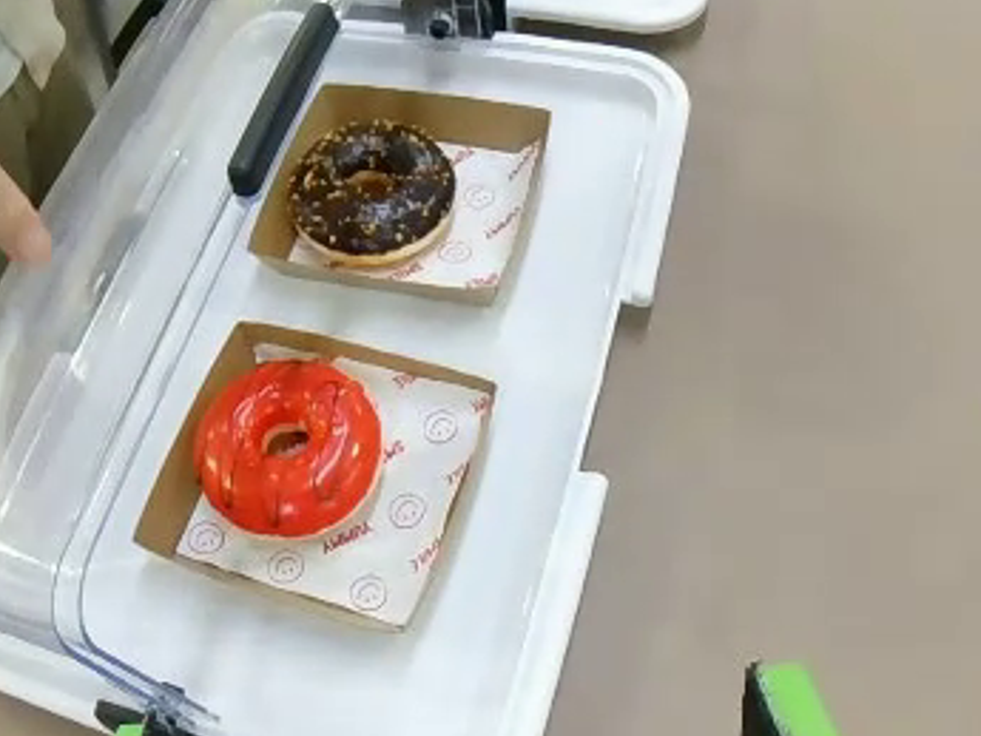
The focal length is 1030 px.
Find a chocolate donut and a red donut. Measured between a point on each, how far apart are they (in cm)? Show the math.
Chocolate donut: at (373, 191), depth ≈ 55.6 cm
Red donut: at (288, 441), depth ≈ 50.7 cm
Difference in the image plane ≈ 14.2 cm
Depth difference = 55.6 − 50.7 = 4.9 cm
Straight-line distance = √(difference in the image plane² + depth difference²) = √(14.2² + 4.9²) = 15.0 cm
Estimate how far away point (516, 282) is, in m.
0.541
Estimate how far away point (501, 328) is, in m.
0.531
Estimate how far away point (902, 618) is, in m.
0.435
